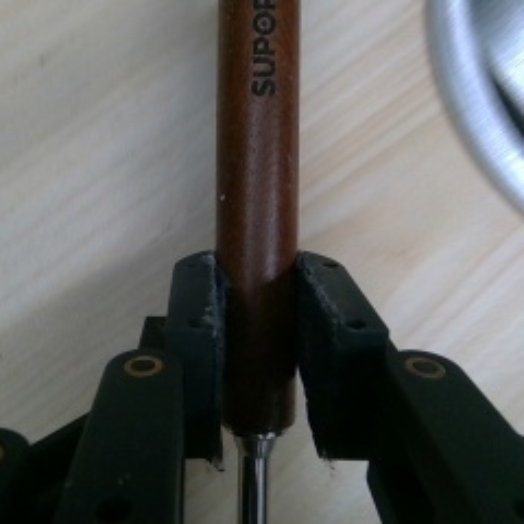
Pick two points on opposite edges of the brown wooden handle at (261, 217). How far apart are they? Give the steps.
Real span ≈ 1.5 cm
Opposite edges: (217, 217), (295, 217)
Span in the image = 295 - 217 = 78 px
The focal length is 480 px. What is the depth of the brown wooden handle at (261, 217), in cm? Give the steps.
Depth = focal length × real span / span in the image = 480 × 1.5 / 78 = 9.2 cm
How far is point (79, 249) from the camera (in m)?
0.13
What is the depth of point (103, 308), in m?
0.13
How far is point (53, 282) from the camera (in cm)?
12.6
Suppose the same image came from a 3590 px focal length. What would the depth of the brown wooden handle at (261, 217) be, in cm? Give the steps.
Depth = focal length × real span / span in the image = 3590 × 1.5 / 78 = 69.0 cm
